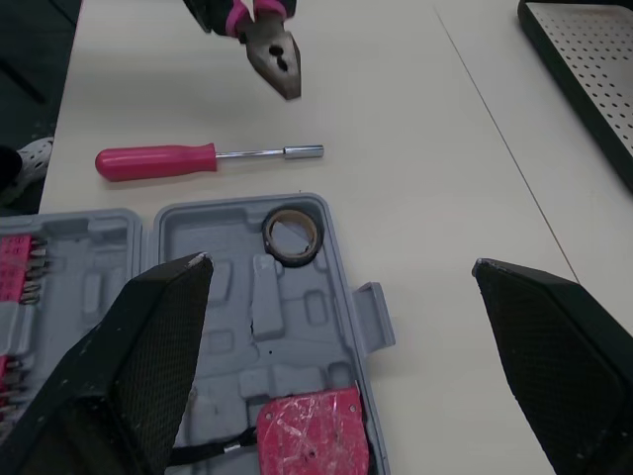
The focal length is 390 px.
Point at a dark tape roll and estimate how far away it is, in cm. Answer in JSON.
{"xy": [289, 213], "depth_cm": 27.8}
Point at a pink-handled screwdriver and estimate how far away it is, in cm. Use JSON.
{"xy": [165, 160], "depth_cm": 28.8}
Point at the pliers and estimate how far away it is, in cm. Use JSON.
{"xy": [273, 54], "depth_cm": 22.5}
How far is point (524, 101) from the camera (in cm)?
39.2
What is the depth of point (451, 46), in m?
0.423
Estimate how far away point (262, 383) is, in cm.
22.1
